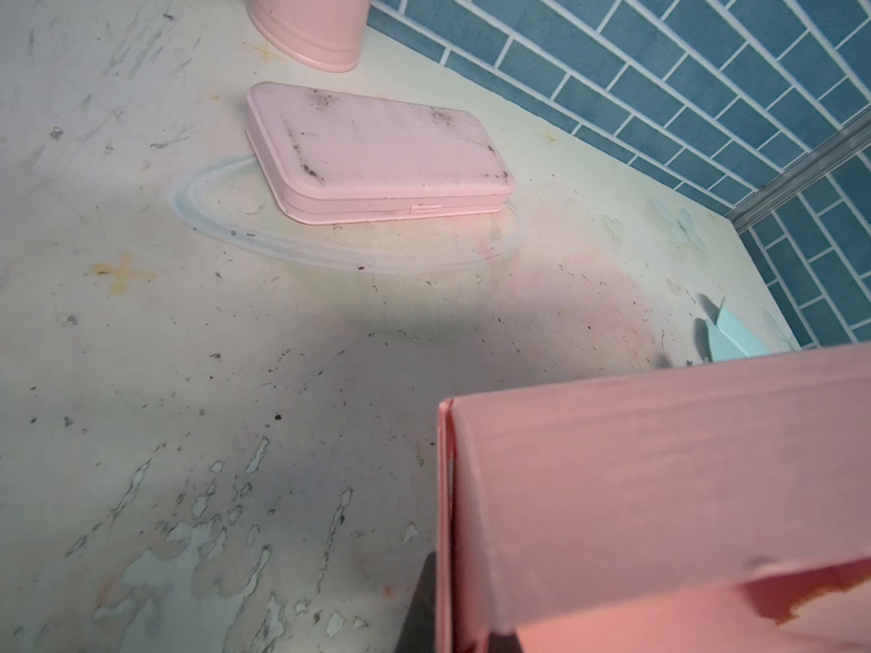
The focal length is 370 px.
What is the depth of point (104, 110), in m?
0.213
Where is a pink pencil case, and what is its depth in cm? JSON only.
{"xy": [359, 158], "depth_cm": 24.9}
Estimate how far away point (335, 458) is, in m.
0.191
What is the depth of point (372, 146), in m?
0.260
